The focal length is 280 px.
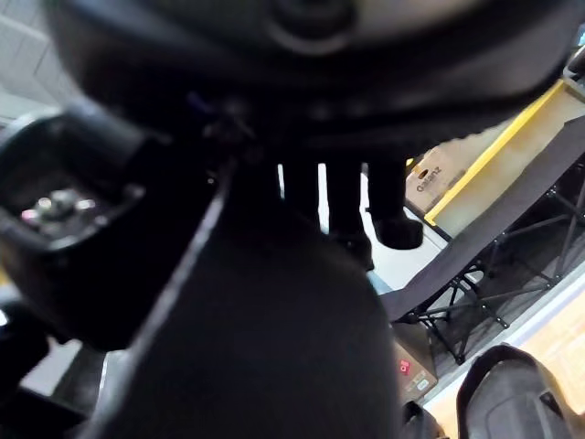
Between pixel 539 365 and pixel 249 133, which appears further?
pixel 539 365

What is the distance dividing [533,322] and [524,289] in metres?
1.311

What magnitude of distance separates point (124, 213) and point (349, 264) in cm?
5.2

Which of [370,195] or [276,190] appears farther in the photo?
[370,195]

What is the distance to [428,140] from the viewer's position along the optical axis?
0.065 meters

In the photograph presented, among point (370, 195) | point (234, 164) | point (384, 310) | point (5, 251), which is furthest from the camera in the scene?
point (370, 195)

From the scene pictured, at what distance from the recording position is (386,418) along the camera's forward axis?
6.0 centimetres

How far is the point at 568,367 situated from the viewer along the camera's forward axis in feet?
1.025

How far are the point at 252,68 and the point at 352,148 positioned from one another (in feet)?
0.092

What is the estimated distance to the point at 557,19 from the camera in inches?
1.80

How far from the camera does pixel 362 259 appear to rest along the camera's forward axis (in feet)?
0.352

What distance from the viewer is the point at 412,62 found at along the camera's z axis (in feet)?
0.155

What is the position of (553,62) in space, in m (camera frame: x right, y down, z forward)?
(0.050, -0.032, 0.053)

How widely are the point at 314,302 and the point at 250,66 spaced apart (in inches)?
1.89

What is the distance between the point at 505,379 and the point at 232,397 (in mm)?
446

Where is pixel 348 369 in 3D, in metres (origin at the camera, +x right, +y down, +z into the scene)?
(0.011, 0.031, 0.061)

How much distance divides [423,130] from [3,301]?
0.144m

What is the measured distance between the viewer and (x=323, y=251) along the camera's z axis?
68mm

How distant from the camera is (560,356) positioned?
0.334 meters

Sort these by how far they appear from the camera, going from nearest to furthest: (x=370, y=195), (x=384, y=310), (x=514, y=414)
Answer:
(x=384, y=310) < (x=370, y=195) < (x=514, y=414)

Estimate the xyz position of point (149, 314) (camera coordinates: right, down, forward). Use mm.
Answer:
(-29, 17, 55)

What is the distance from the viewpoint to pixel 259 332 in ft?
0.170
